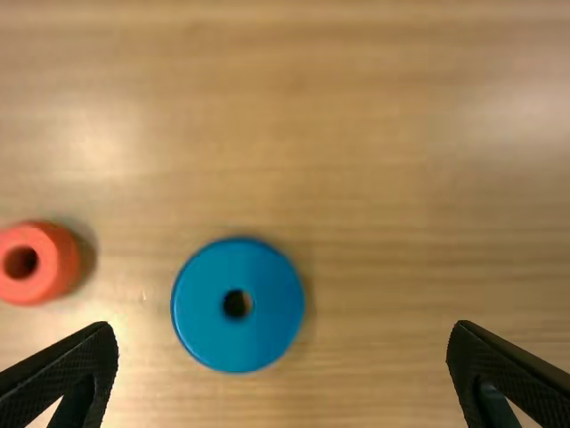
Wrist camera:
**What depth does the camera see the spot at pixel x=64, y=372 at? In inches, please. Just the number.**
2.9

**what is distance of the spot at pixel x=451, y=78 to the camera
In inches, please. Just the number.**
8.3

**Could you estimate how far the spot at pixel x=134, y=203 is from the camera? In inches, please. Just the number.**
7.7

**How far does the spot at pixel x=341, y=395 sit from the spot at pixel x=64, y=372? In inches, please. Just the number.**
5.9

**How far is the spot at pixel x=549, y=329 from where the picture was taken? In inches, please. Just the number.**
7.6

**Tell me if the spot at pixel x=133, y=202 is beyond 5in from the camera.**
Yes.

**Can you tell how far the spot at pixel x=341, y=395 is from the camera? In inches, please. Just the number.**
7.3

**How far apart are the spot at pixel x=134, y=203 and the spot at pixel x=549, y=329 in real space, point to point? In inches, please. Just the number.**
9.6

